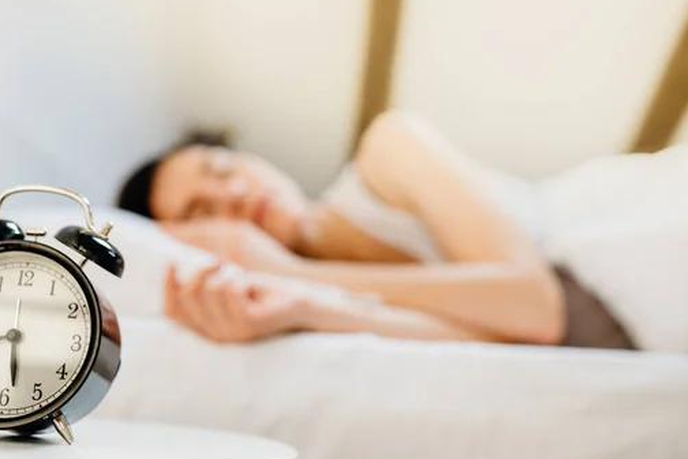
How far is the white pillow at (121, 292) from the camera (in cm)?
95.5
